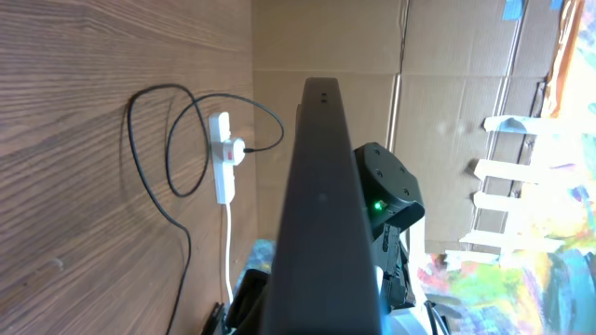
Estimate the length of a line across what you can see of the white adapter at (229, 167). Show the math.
Physical size ≈ 20.5 cm
Edges: (224, 111), (232, 199)
Apparent size = √((232 - 224)² + (199 - 111)²) = 88 px
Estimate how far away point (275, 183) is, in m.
1.035
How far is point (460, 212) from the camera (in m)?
1.001
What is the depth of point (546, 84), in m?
0.852
